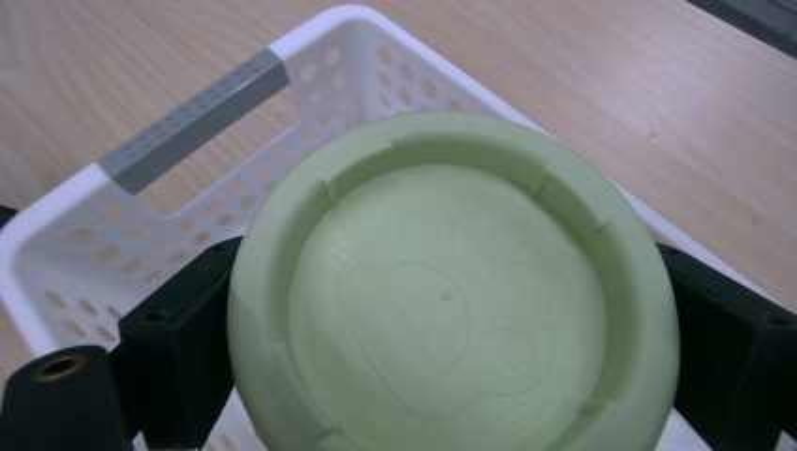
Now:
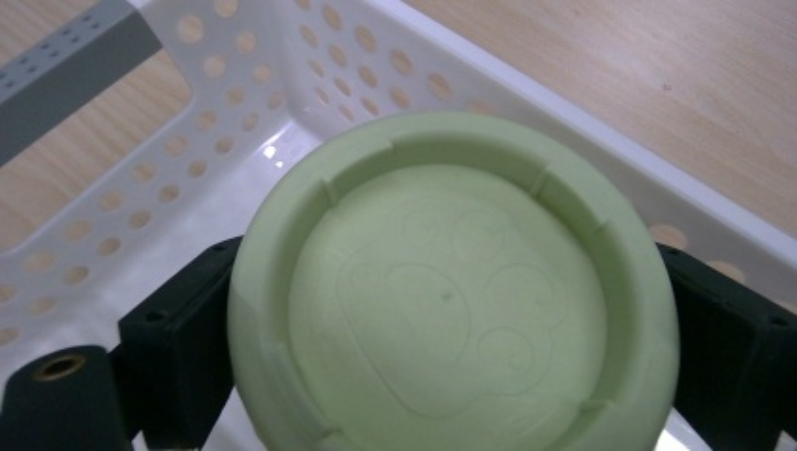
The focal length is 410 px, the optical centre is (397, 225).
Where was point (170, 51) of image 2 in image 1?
[293, 86]
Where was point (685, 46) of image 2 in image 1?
[670, 102]
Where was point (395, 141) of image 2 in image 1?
moved
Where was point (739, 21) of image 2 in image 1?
[715, 86]
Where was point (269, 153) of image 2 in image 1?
hidden
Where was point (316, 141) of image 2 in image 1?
hidden
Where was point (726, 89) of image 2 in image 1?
[699, 139]
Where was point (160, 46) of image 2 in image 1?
[289, 83]
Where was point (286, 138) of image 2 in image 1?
hidden
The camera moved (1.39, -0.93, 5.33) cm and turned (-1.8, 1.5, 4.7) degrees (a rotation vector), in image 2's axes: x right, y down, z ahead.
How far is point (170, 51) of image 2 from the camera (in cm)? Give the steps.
Match in image 1: (293, 86)
Lens distortion: small
Without the rotation = (293, 86) rotated by (1.8, -1.5, -4.7) degrees = (268, 80)
Parallax in x = 268 − 170 = 98 px
Pixels from centre = 268 − 397 = -129 px
Depth = (focal length × move right − pixels from centre × move ahead) / parallax = (410 × 1.39 − (-129) × 5.33) / 98 = (569.9 − (-687.57)) / 98 = 1257.47 / 98 = 12.8 cm
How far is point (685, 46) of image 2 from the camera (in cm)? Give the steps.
Match in image 1: (670, 102)
Lens distortion: small
Without the rotation = (670, 102) rotated by (1.8, -1.5, -4.7) degrees = (646, 69)
Parallax in x = 646 − 685 = -39 px
Pixels from centre = 646 − 397 = 249 px
Depth = (focal length × move right − pixels from centre × move ahead) / parallax = (410 × 1.39 − 249 × 5.33) / (-39) = (569.9 − 1327.17) / (-39) = -757.27 / (-39) = 19.4 cm
